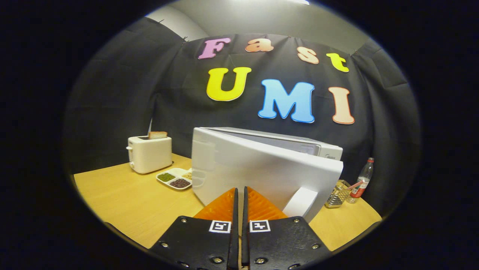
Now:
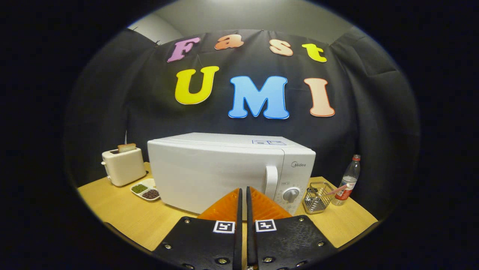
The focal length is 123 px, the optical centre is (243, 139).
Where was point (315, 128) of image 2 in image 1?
[336, 134]
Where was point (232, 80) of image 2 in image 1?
[263, 82]
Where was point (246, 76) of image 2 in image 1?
[276, 79]
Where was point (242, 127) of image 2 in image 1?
[271, 127]
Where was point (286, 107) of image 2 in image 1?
[312, 112]
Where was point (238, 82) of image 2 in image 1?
[269, 85]
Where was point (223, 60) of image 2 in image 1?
[255, 62]
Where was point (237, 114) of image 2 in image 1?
[266, 114]
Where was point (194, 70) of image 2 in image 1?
[226, 69]
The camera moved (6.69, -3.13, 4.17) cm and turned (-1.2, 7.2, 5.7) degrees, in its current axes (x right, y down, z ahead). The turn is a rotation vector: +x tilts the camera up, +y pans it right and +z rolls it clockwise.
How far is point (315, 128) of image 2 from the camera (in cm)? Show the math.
Same point in image 1: (336, 134)
Lens distortion: too large to triangulate
Estimated depth ≈ 57.5 cm
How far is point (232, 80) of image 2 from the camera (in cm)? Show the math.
Same point in image 1: (263, 82)
Lens distortion: too large to triangulate
Estimated depth ≈ 65.0 cm
